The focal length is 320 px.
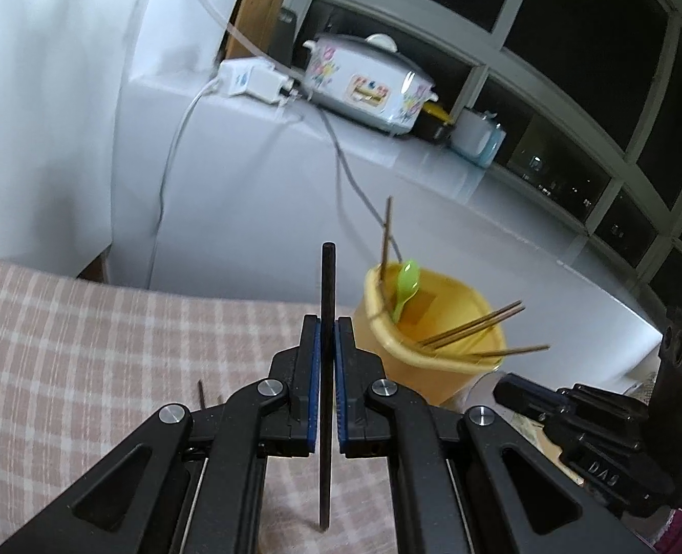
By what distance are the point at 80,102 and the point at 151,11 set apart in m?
0.17

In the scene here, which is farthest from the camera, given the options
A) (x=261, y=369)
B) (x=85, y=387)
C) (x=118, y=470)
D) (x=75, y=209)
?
(x=75, y=209)

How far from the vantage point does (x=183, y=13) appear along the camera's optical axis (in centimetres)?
33.3

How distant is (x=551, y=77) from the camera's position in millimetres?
836

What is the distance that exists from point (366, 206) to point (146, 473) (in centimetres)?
40.2

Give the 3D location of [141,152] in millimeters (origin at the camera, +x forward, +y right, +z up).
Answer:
(384, -306, 184)

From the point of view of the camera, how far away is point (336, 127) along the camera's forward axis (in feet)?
1.53

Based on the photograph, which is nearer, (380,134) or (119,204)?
(119,204)

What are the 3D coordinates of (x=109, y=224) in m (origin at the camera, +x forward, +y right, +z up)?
(0.465, -0.428, 0.087)

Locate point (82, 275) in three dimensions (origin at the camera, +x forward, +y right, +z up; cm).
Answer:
(45.3, -49.0, -1.1)

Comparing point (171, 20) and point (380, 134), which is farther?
point (380, 134)

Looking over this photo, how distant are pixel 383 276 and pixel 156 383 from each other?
0.23 m

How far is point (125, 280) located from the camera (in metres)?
0.55

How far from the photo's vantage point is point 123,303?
0.28 meters

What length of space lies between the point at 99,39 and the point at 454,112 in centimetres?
109.5

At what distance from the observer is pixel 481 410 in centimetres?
7.1

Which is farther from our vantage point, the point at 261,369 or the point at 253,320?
the point at 253,320

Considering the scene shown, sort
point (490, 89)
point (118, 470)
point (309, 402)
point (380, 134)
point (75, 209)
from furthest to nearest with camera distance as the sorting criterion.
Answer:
point (490, 89)
point (380, 134)
point (75, 209)
point (309, 402)
point (118, 470)

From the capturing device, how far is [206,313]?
33.2 cm

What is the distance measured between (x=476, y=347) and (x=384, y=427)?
26.4 centimetres

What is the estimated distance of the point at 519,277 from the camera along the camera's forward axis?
46.6cm

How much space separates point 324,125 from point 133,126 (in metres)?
0.30

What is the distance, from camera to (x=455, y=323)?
1.109ft
